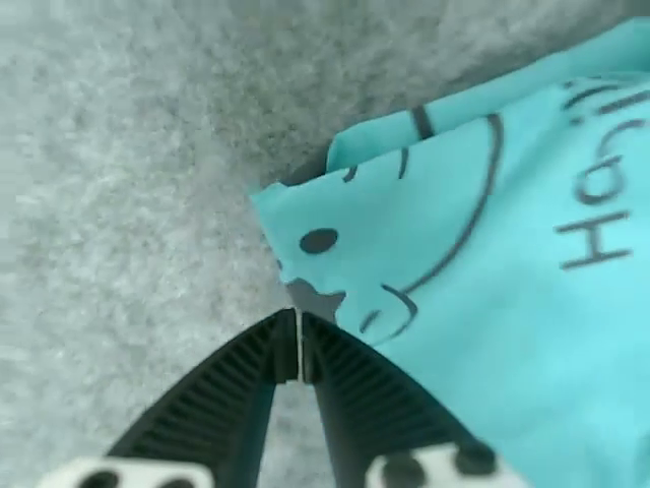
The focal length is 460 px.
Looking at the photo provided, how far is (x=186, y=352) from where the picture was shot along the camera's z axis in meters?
0.168

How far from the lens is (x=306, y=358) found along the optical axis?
12.2cm

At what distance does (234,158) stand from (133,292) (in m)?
0.060

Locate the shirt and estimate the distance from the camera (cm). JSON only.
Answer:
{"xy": [489, 285], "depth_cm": 13.6}

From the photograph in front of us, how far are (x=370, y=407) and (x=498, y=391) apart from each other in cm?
7.0

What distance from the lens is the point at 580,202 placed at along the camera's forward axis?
0.436 feet

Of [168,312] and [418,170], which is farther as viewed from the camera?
[168,312]

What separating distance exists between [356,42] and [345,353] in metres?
0.089

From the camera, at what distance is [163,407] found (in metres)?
0.091

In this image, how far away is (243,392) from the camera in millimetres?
97

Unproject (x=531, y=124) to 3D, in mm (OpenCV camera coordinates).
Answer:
(59, -34, 131)

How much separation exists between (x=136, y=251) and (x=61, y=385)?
64 mm

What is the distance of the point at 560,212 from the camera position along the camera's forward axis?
0.429 feet

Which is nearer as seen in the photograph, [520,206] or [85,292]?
[520,206]

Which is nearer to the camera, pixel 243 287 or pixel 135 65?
pixel 135 65

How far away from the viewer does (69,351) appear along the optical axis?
16.9 cm

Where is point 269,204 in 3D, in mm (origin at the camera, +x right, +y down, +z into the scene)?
(-16, -12, 140)

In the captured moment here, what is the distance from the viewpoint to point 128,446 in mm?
80
